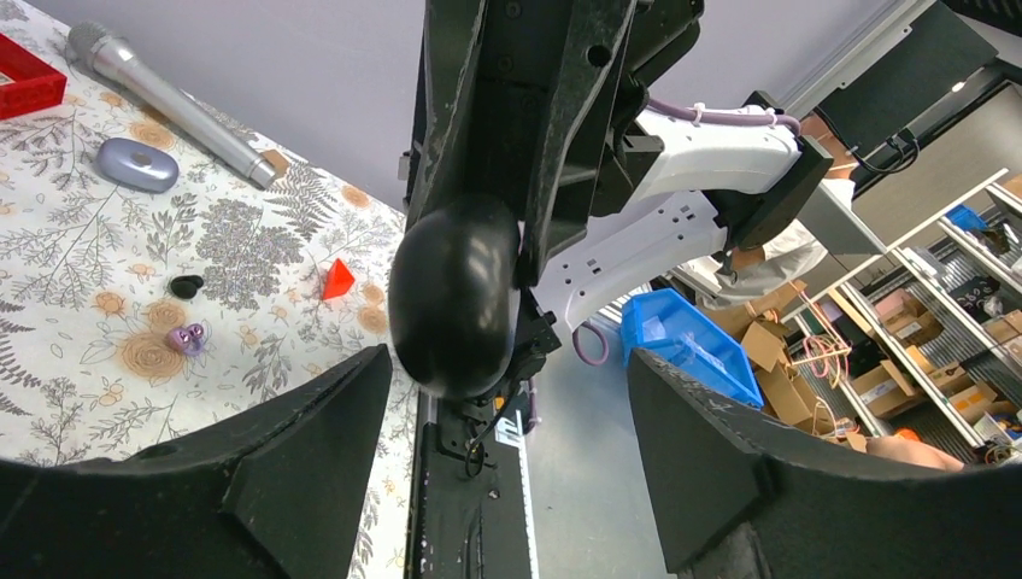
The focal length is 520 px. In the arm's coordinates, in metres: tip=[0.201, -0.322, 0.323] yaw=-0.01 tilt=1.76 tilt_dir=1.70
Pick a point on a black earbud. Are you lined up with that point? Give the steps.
Black earbud: pixel (186, 286)
Where the gripper would land, going straight down: below the picture
Error right in the picture ≈ -0.136 m
Error up in the picture ≈ 0.256 m
Picture right, in the arm's axes = (cos(yaw), sin(yaw)) = (cos(-0.01), sin(-0.01)) = (1.000, -0.010)
Picture up, in the arm's axes = (-sin(yaw), cos(yaw)) = (0.010, 1.000)
Move = error right * picture right + error up * picture up = -0.136 * (1.000, -0.010) + 0.256 * (0.010, 1.000) = (-0.133, 0.257) m
New position = tip + move = (0.201, -0.322) + (-0.133, 0.257) = (0.068, -0.065) m
Distance to move = sqrt((-0.133)^2 + 0.257^2) = 0.289 m
Lined up (within 0.02 m)? 0.289 >= 0.02, so no
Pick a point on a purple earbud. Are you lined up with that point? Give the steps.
Purple earbud: pixel (184, 338)
Where the gripper would land, going straight down: below the picture
Error right in the picture ≈ -0.110 m
Error up in the picture ≈ 0.203 m
Picture right, in the arm's axes = (cos(yaw), sin(yaw)) = (cos(-0.01), sin(-0.01)) = (1.000, -0.010)
Picture up, in the arm's axes = (-sin(yaw), cos(yaw)) = (0.010, 1.000)
Move = error right * picture right + error up * picture up = -0.110 * (1.000, -0.010) + 0.203 * (0.010, 1.000) = (-0.108, 0.204) m
New position = tip + move = (0.201, -0.322) + (-0.108, 0.204) = (0.093, -0.118) m
Distance to move = sqrt((-0.108)^2 + 0.204^2) = 0.231 m
Lined up (within 0.02 m)? 0.231 >= 0.02, so no
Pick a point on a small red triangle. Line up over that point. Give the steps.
Small red triangle: pixel (339, 280)
Where the gripper would land, going straight down: below the picture
Error right in the picture ≈ -0.022 m
Error up in the picture ≈ 0.348 m
Picture right, in the arm's axes = (cos(yaw), sin(yaw)) = (cos(-0.01), sin(-0.01)) = (1.000, -0.010)
Picture up, in the arm's axes = (-sin(yaw), cos(yaw)) = (0.010, 1.000)
Move = error right * picture right + error up * picture up = -0.022 * (1.000, -0.010) + 0.348 * (0.010, 1.000) = (-0.019, 0.348) m
New position = tip + move = (0.201, -0.322) + (-0.019, 0.348) = (0.182, 0.026) m
Distance to move = sqrt((-0.019)^2 + 0.348^2) = 0.349 m
Lined up before moving (within 0.02 m)? 0.349 >= 0.02, so no
